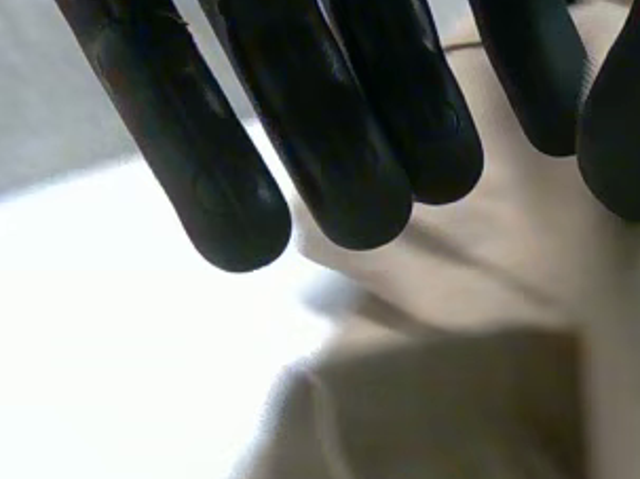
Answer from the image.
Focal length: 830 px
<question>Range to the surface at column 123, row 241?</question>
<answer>Close to 534 millimetres.</answer>
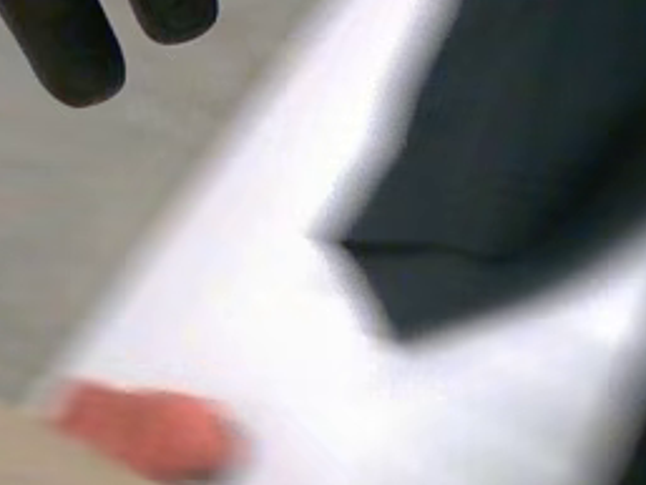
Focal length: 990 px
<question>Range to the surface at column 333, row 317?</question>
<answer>Close to 472 millimetres.</answer>
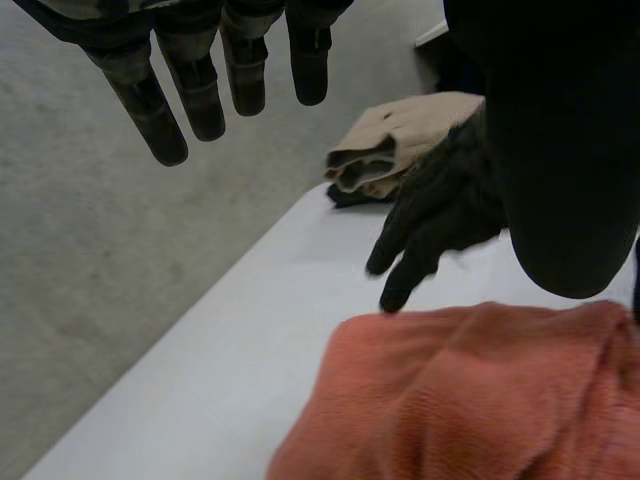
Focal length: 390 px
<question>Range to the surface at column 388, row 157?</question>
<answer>Close to 579 millimetres.</answer>
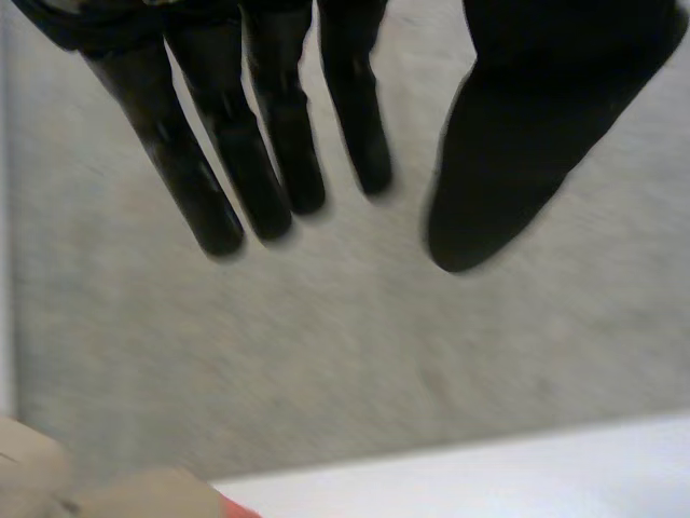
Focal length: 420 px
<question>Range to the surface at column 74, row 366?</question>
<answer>Close to 599 millimetres.</answer>
